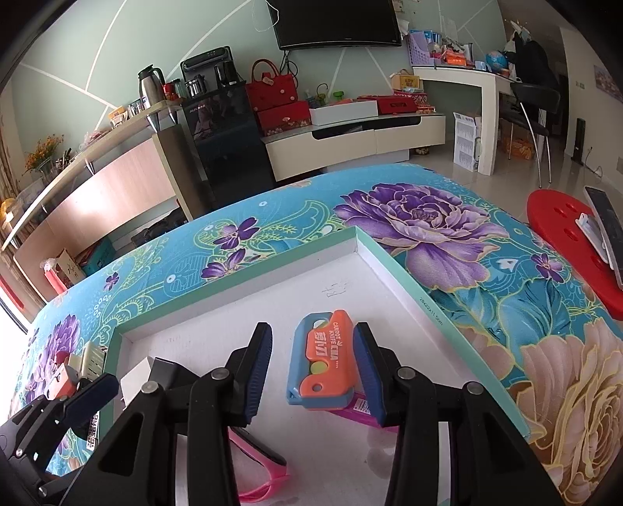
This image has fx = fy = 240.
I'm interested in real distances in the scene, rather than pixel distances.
pixel column 262, row 273 distance from pixel column 413, row 285	136 millimetres
pixel column 158, row 182 distance from pixel column 478, row 369	1537 millimetres
pixel column 306, row 215 distance from pixel column 250, row 152	979 millimetres
pixel column 158, row 182 observed depth	1134 millimetres
depth diff pixel column 180, row 93 - pixel column 413, row 285	771 millimetres
pixel column 250, row 152 z distance from camera	1085 millimetres
